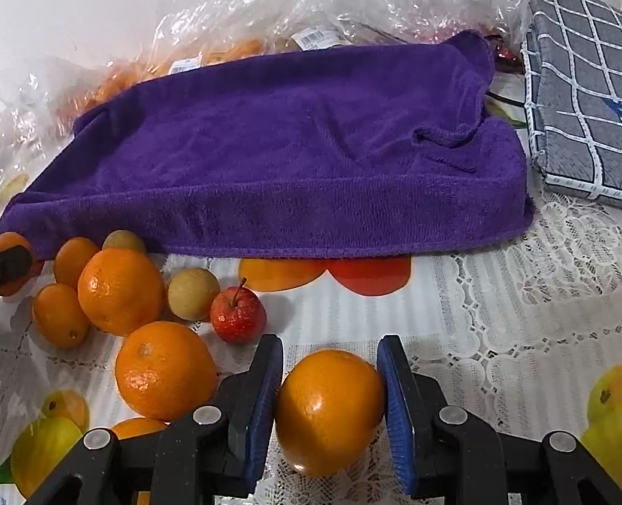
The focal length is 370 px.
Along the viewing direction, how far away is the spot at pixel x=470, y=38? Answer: 258 millimetres
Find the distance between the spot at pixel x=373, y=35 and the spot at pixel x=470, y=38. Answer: 98 millimetres
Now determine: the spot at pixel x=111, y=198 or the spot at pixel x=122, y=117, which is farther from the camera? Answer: The spot at pixel x=122, y=117
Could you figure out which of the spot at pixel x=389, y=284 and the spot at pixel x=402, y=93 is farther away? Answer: The spot at pixel x=402, y=93
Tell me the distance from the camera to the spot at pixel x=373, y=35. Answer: 312 millimetres
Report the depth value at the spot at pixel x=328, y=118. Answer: 262 millimetres
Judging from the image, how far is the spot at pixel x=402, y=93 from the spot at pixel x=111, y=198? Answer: 229 millimetres
